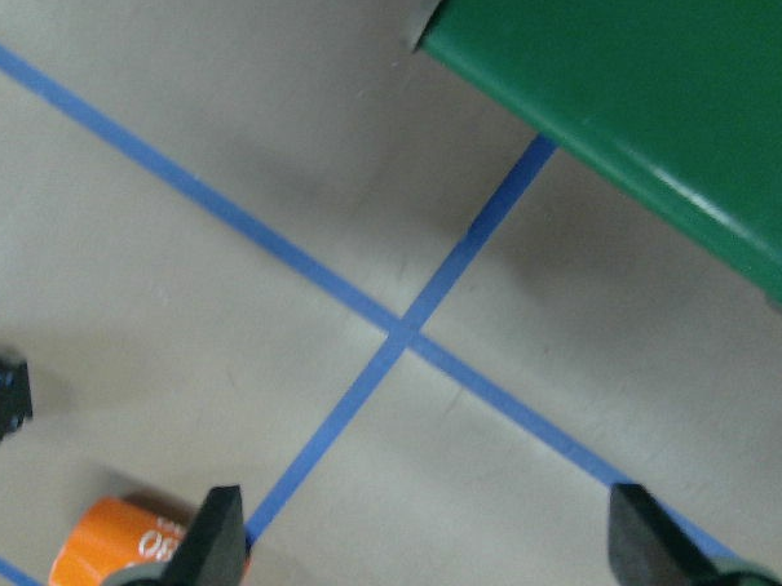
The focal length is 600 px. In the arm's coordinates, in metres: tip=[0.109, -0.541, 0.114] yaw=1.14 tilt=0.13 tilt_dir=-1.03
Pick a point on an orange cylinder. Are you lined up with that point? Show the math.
Orange cylinder: pixel (118, 535)
Going straight down, the gripper lands at: (428, 349)
Error right in the image ≈ -0.141 m
Error up in the image ≈ -0.082 m
Image right, in the arm's axes = (cos(yaw), sin(yaw)) = (cos(1.14), sin(1.14)) = (0.418, 0.909)
Image up, in the arm's axes = (-sin(yaw), cos(yaw)) = (-0.909, 0.418)
Move = error right * image right + error up * image up = -0.141 * (0.418, 0.909) + (-0.082) * (-0.909, 0.418) = (0.016, -0.162) m
Goal = tip + move = (0.109, -0.541) + (0.016, -0.162) = (0.125, -0.703) m
Distance to move = sqrt(0.016^2 + (-0.162)^2) = 0.163 m
Lined up (within 0.02 m)? 0.163 >= 0.02, so no
